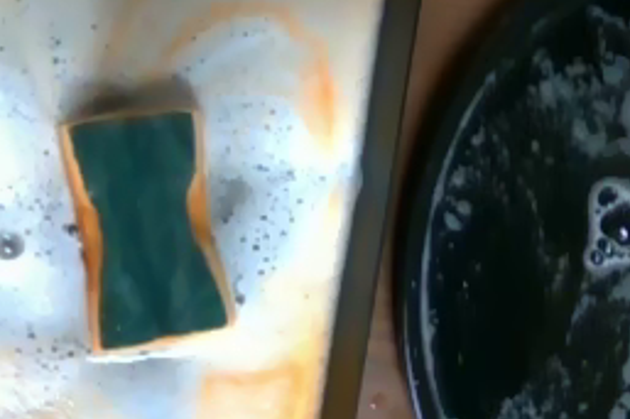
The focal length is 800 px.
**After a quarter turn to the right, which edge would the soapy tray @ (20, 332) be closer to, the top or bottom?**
top

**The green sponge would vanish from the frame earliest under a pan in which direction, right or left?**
right

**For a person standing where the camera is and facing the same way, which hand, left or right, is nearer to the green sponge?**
left

